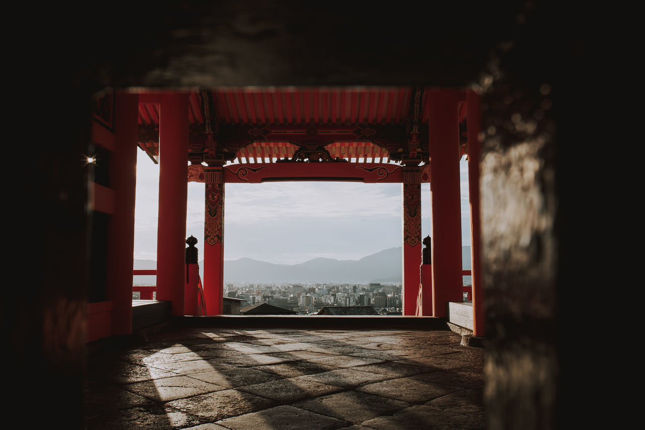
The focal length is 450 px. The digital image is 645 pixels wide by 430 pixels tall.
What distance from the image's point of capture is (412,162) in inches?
323

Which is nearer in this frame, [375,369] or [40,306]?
[40,306]

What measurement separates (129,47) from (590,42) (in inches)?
21.1

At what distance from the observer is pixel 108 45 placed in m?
0.58

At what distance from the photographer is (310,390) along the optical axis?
2.45 meters

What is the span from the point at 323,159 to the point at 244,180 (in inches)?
61.9

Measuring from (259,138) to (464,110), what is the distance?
3556 mm

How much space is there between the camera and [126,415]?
199cm

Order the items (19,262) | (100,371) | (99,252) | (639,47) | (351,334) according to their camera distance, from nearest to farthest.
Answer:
1. (639,47)
2. (19,262)
3. (100,371)
4. (99,252)
5. (351,334)

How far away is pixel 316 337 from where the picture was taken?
15.3 ft

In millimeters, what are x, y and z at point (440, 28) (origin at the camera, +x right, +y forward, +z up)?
(142, 547, 225)

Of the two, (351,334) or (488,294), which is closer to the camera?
(488,294)

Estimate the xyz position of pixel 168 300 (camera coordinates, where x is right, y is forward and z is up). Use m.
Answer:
(-1.86, 5.48, -1.04)

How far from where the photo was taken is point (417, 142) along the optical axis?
791 cm

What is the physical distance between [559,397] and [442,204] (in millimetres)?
5247

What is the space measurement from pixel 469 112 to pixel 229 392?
3206mm

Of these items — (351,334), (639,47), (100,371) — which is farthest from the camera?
(351,334)

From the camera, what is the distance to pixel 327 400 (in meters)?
2.27

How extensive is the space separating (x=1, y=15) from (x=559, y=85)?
0.64m

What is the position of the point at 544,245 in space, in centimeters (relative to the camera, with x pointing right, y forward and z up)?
(23, 48, -3)

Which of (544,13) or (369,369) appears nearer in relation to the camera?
(544,13)

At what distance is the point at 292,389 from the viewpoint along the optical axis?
8.14 ft

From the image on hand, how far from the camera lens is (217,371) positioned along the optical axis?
2916mm
